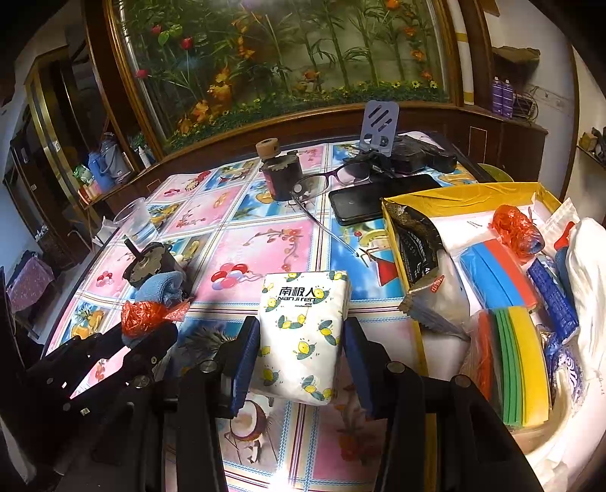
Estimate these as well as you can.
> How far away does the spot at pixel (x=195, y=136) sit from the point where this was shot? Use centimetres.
116.2
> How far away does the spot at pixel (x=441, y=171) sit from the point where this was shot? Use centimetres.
31.4
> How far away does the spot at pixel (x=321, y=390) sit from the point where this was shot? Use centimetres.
9.4
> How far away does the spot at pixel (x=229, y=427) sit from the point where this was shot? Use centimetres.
13.8
